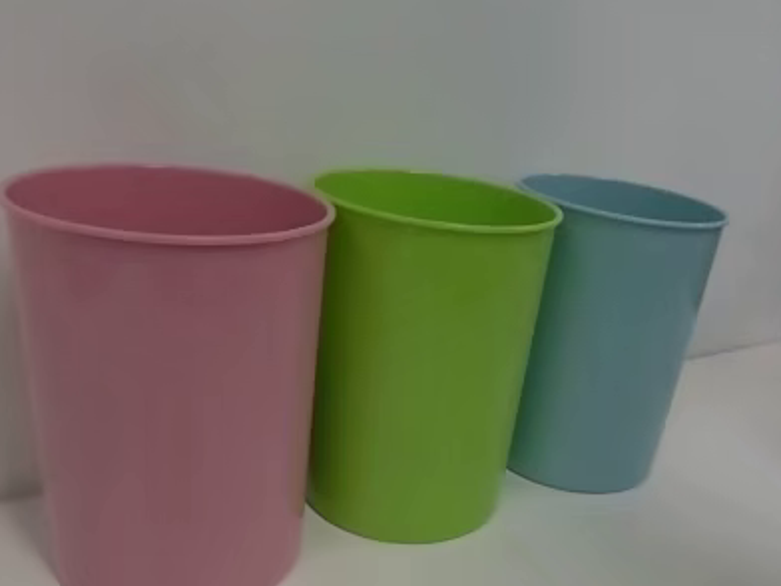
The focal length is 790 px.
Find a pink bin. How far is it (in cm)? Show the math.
Location: (170, 359)
Edge pixels: (31, 383), (311, 400)
Size in pixels = √((311 - 31)² + (400 - 383)²) = 281 px
Physical size ≈ 14.2 cm
Distance = focal length × physical size / size in pixels = 790 × 14.2 / 281 = 39.9 cm
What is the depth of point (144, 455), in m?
0.391
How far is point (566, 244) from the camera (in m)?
0.555
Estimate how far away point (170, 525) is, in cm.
41.0
